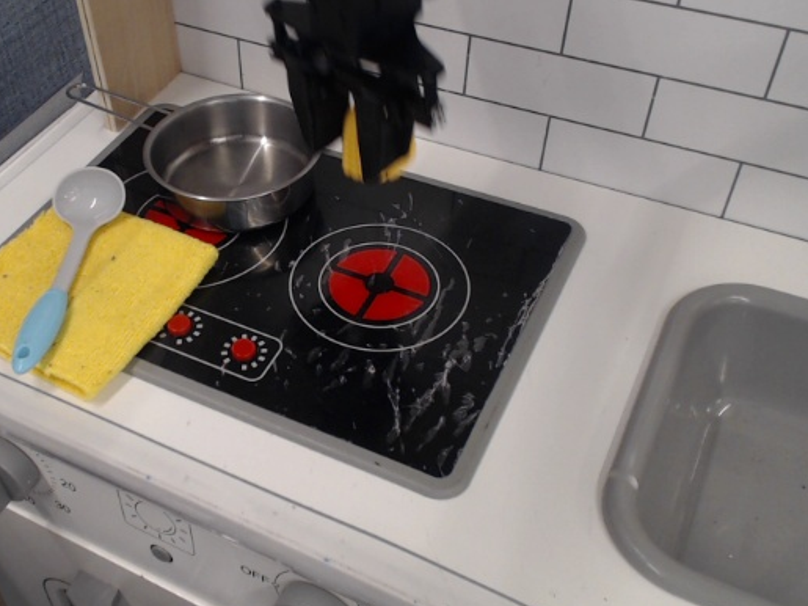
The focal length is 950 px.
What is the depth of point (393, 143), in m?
0.442
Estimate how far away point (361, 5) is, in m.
0.397
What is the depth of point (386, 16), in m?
0.411
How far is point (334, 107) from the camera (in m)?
0.466
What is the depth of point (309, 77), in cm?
44.2
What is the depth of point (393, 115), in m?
0.417
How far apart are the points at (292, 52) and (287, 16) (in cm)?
1.6
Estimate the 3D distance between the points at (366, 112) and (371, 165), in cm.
3.1
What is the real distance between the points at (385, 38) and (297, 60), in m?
0.045
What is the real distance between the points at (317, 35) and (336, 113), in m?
0.056
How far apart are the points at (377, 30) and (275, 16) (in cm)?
5.7
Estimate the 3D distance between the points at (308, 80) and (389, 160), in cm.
5.4
